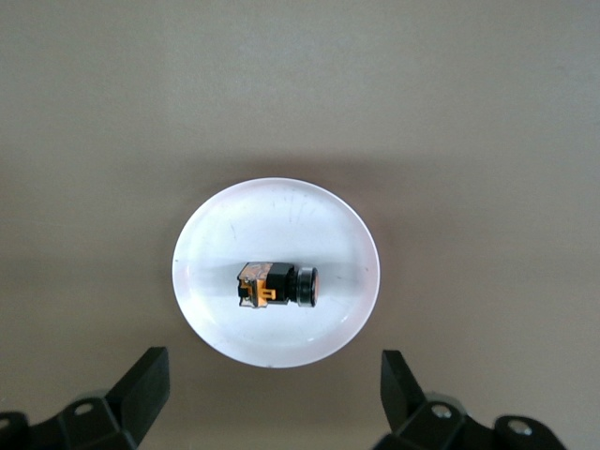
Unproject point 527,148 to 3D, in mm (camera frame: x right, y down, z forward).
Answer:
(196, -68, 314)

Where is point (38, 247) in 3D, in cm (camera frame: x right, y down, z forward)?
(-24.4, 2.0, 33.2)

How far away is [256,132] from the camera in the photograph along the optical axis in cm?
30.7

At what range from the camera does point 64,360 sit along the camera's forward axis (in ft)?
1.198

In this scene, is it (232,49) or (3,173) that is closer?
(232,49)

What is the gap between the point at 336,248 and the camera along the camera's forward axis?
33.4 cm

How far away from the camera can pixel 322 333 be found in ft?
1.163

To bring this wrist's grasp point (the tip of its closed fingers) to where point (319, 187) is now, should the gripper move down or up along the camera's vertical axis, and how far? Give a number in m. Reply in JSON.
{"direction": "up", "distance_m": 0.095}

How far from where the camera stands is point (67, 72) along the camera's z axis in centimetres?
29.1

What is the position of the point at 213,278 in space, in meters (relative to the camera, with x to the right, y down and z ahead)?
(-0.084, 0.049, 0.340)

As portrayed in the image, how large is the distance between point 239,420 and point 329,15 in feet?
1.312

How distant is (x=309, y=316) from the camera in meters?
0.351

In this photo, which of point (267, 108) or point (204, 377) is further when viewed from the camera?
point (204, 377)

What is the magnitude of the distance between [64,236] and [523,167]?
41.8 centimetres

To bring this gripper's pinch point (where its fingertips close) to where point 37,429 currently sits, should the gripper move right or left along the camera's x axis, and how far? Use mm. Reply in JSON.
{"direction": "left", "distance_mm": 66}

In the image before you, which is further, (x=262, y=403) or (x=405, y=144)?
(x=262, y=403)

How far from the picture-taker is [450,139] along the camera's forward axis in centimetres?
31.1

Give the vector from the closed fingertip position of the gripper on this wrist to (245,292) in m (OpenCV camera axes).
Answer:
(-0.038, -0.003, 0.146)

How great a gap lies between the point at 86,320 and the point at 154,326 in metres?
0.066

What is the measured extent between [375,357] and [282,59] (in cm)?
29.4

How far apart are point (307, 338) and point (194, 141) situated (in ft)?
0.697

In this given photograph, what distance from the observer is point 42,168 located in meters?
0.312

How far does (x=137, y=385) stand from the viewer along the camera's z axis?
4.75 inches

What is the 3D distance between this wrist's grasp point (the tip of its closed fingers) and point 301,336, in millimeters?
199

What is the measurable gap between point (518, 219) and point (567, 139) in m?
0.079

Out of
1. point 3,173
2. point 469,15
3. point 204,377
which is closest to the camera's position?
point 469,15

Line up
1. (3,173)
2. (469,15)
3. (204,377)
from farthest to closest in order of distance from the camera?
(204,377), (3,173), (469,15)
